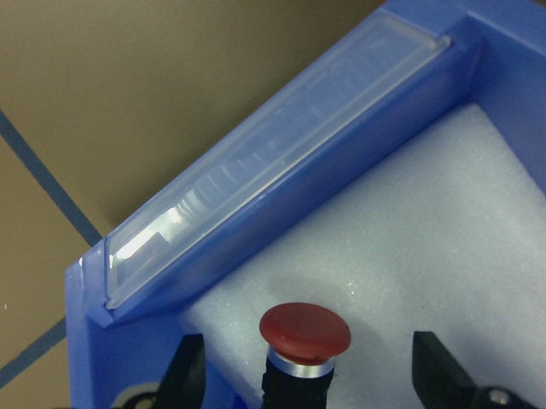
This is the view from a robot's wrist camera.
Query: how far is the spot at pixel (504, 162) from the spot at pixel (90, 23) in real life
Result: Approximately 21.4 cm
Query: Guess how far the spot at pixel (257, 346) is from the lens.
Result: Approximately 19.9 cm
Query: distance from camera to the spot at pixel (37, 131)?
Result: Approximately 22.2 cm
Query: Camera distance of the spot at pixel (273, 250)?
Result: Approximately 19.1 cm
